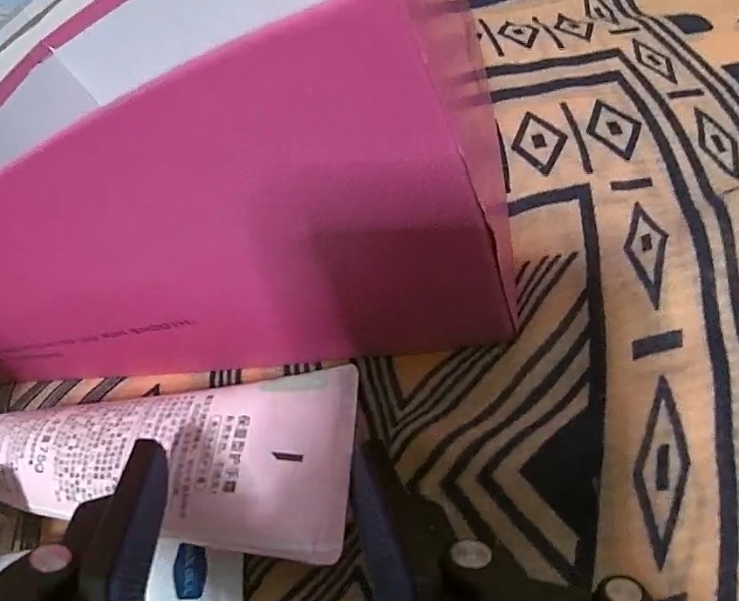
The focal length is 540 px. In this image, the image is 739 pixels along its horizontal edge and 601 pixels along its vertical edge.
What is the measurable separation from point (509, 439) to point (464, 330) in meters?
0.034

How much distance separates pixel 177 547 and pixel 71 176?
0.104m

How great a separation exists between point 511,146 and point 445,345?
9.6 centimetres

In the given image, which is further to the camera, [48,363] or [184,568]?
[48,363]

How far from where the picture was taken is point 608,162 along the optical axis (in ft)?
0.589

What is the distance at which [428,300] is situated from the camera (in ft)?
0.459

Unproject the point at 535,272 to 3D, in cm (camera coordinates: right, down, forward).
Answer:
(5.2, -0.9, 16.2)

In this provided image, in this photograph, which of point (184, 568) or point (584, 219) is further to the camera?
point (584, 219)

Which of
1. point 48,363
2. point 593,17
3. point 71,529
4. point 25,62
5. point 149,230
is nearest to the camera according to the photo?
point 71,529

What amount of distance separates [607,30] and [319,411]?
245 millimetres

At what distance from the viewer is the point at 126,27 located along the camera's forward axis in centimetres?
30.9

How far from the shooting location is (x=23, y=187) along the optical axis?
11.5 centimetres

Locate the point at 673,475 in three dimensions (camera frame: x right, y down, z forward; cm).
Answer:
(7.3, 3.9, 10.7)

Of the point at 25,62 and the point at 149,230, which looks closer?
the point at 149,230

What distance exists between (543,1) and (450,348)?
0.763ft

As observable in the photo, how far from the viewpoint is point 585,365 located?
135 mm

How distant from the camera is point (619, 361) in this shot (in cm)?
13.1

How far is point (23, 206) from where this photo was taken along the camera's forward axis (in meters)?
0.122

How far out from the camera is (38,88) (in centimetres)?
31.1

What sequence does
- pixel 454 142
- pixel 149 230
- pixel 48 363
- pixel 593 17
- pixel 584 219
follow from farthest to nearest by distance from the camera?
pixel 593 17 → pixel 48 363 → pixel 584 219 → pixel 149 230 → pixel 454 142

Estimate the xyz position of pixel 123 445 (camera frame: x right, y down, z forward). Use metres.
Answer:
(-0.065, 0.039, 0.130)

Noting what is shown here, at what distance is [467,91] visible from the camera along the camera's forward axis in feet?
0.443
